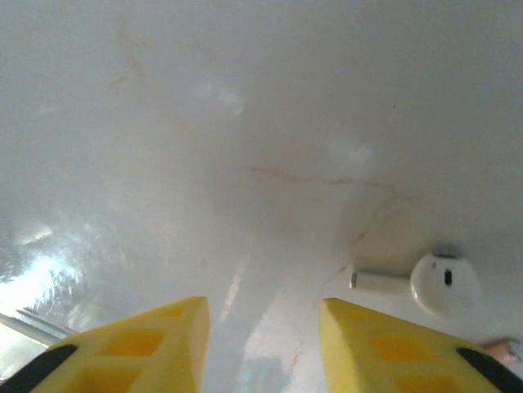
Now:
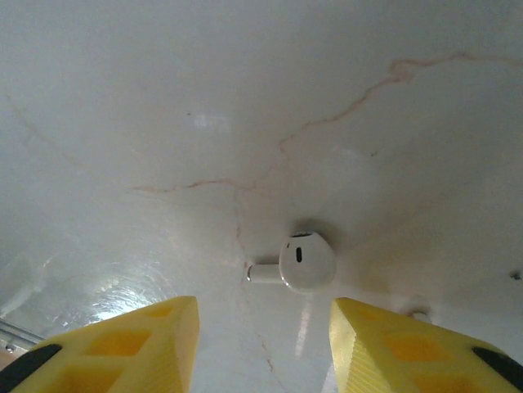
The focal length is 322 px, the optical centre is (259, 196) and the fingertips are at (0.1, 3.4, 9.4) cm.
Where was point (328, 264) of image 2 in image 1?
[477, 292]
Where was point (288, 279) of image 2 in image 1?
[425, 300]
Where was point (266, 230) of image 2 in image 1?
[398, 242]
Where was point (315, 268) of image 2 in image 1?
[466, 295]
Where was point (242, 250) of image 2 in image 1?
[348, 255]
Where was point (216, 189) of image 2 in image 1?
[366, 192]
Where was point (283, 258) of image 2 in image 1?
[422, 276]
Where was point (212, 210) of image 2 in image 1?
[342, 210]
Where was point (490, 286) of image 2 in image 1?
out of view
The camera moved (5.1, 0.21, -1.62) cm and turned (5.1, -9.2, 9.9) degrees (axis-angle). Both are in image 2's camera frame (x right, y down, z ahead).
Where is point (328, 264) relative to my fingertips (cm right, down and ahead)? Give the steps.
Match in image 1: (477, 292)
Lens distortion: small
Without the rotation = (477, 292) rotated by (-5.1, 9.2, -9.9) degrees = (590, 289)
Disparity in x = 590 - 328 = 262 px
Pixels from centre = 590 - 259 = 331 px
Depth = (focal length · move right - pixels from centre · move ahead) / disparity = (322 · 5.1 - 331 · (-1.62)) / 262 = (1642.2 - (-536.22)) / 262 = 2178.42 / 262 = 8.3 cm
Right of the camera = (x - centre x) · depth / focal length = (328 - 259) · 8.3 / 322 = 1.8 cm
Down from the camera = (y - centre y) · depth / focal length = (264 - 196) · 8.3 / 322 = 1.8 cm
Offset = (right, down, depth) - fingertips = (1.8, 1.8, 8.3) - (0.1, 3.4, 9.4) = (1.7, -1.6, -1.1) cm
If I closed now, would that point be between the fingertips? no
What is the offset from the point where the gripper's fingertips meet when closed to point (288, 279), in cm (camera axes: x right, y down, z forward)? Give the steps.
Match in image 1: (425, 300)
Lens distortion: small
Without the rotation = (425, 300) rotated by (-5.1, 9.2, -9.9) degrees = (525, 307)
Disparity in x = 525 - 288 = 237 px
Pixels from centre = 525 - 259 = 266 px
Depth = (focal length · move right - pixels from centre · move ahead) / disparity = (322 · 5.1 - 266 · (-1.62)) / 237 = (1642.2 - (-430.92)) / 237 = 2073.12 / 237 = 8.7 cm
Right of the camera = (x - centre x) · depth / focal length = (288 - 259) · 8.7 / 322 = 0.8 cm
Down from the camera = (y - centre y) · depth / focal length = (279 - 196) · 8.7 / 322 = 2.2 cm
Offset = (right, down, depth) - fingertips = (0.8, 2.2, 8.7) - (0.1, 3.4, 9.4) = (0.7, -1.2, -0.7) cm
If I closed now, would that point be between the fingertips? maybe
